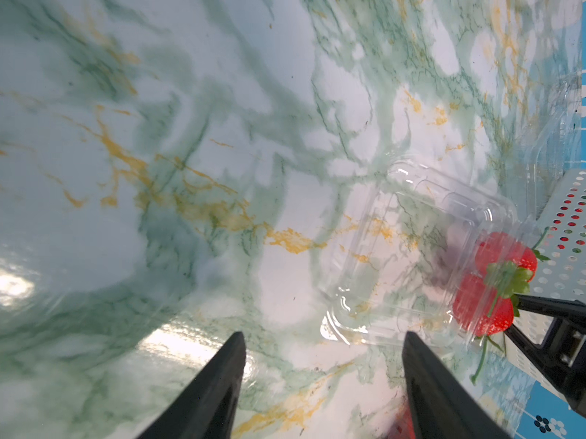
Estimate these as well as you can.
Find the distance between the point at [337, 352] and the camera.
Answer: 0.170 metres.
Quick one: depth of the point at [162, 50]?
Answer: 0.092 metres.
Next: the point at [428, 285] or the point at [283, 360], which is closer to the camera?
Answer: The point at [283, 360].
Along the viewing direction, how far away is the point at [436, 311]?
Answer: 0.232 metres.
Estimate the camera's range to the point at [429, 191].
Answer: 0.185 metres.
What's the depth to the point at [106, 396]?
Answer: 0.107 metres.
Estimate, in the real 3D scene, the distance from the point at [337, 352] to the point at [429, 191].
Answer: 0.132 metres.
